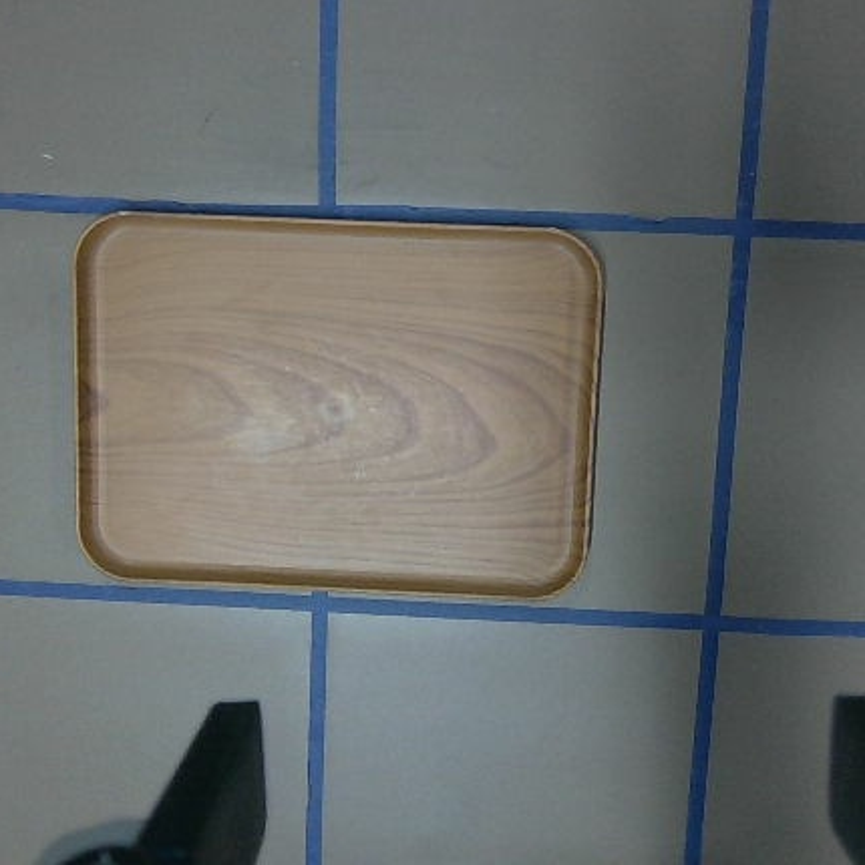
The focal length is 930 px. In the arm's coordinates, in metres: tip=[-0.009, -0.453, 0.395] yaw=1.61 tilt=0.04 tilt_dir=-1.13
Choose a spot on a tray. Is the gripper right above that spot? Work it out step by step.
Tray: at (326, 403)
Going straight down, the gripper lands at: (515, 400)
Offset right in the picture ≈ -0.113 m
Offset up in the picture ≈ -0.002 m
Picture right, in the arm's axes = (cos(yaw), sin(yaw)) = (cos(1.61), sin(1.61)) = (-0.039, 0.999)
Picture up, in the arm's axes = (-sin(yaw), cos(yaw)) = (-0.999, -0.039)
Move = offset right × picture right + offset up × picture up = -0.113 × (-0.039, 0.999) + (-0.002) × (-0.999, -0.039) = (0.006, -0.113) m
New position = tip + move = (-0.009, -0.453) + (0.006, -0.113) = (-0.003, -0.566) m
Length of the move = √(0.006² + (-0.113)²) = 0.113 m
Lined up (within 0.02 m)? 0.113 ≥ 0.02, so no
